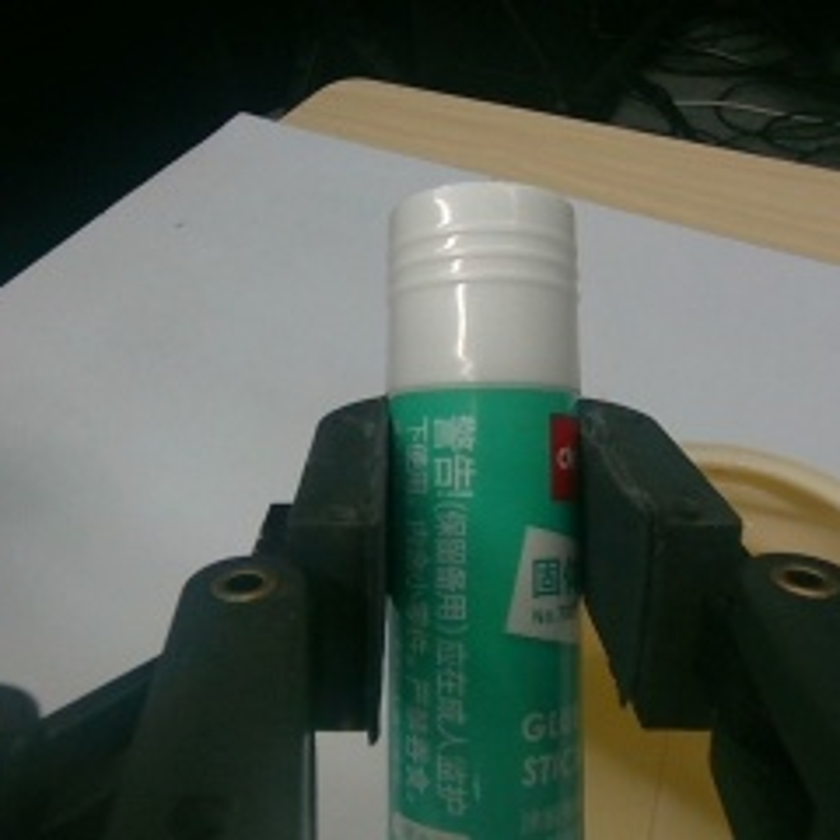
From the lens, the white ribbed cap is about 8.0 cm away.
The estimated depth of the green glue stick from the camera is 7.8 cm.
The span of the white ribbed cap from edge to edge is 2.0 cm.
